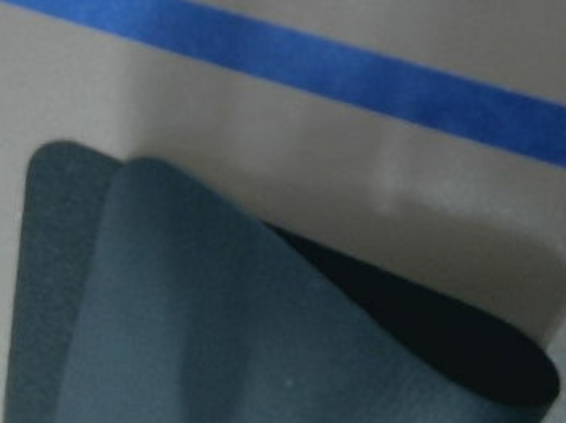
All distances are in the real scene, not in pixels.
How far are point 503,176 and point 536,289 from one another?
0.072ft

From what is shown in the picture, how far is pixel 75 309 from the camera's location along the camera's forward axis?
165 mm

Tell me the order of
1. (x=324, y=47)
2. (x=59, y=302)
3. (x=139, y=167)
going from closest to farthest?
(x=324, y=47)
(x=139, y=167)
(x=59, y=302)

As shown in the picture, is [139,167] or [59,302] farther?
[59,302]

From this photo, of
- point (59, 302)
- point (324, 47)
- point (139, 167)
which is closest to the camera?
point (324, 47)

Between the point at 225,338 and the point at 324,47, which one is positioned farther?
the point at 225,338

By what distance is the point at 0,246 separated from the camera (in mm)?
167

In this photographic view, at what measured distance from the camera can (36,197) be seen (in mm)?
155

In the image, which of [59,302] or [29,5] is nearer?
[29,5]

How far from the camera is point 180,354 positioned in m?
0.15

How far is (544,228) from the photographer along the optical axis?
0.402 ft

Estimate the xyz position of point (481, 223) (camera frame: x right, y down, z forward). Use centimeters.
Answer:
(3.4, 0.2, 12.6)

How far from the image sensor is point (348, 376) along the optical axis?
5.08 inches

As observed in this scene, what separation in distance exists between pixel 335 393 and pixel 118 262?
5.1 cm

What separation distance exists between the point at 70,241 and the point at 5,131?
26mm

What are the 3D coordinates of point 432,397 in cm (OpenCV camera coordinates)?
(2.4, 3.0, 12.1)

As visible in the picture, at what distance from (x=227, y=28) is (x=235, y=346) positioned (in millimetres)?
59

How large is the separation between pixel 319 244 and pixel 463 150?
3.3 centimetres

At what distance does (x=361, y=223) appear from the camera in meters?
0.13

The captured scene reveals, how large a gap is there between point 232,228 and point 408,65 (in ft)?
0.14

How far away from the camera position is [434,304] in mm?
134

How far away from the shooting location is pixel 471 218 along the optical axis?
0.414 ft

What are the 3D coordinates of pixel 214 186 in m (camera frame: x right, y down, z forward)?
(-0.013, -0.005, 0.140)
